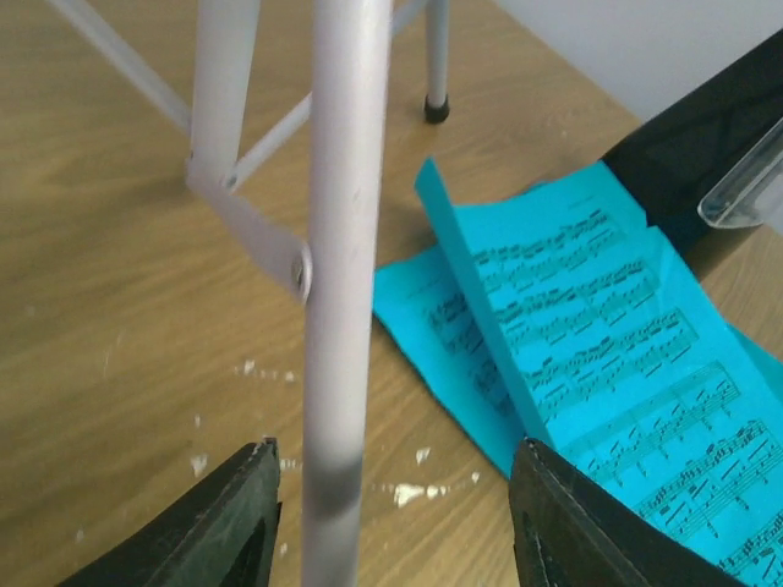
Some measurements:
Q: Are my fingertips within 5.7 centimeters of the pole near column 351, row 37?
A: no
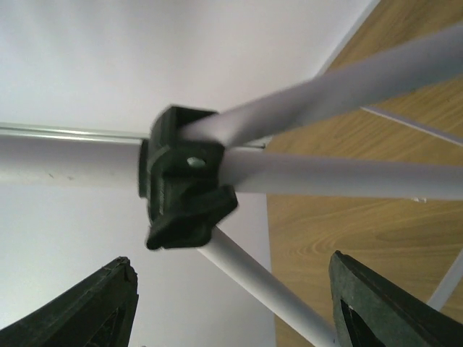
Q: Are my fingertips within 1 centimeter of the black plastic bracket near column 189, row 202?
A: no
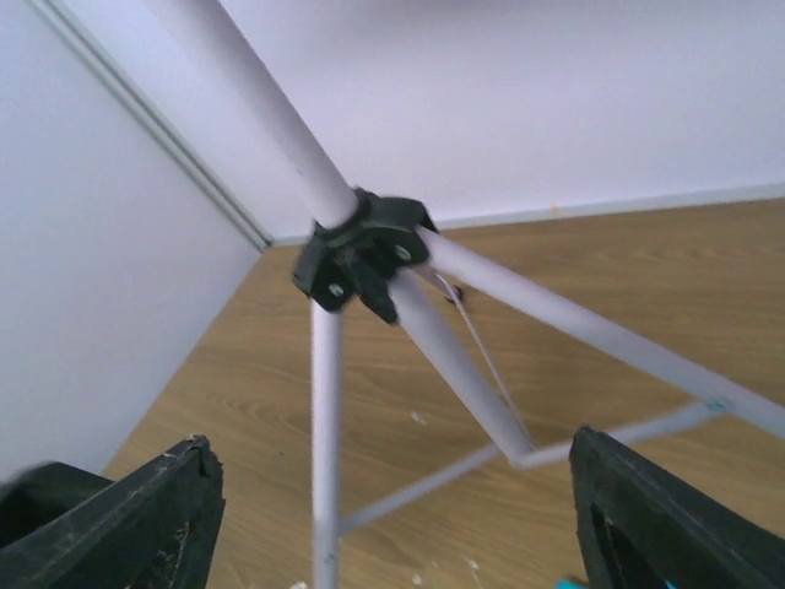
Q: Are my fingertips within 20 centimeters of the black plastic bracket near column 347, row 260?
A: yes
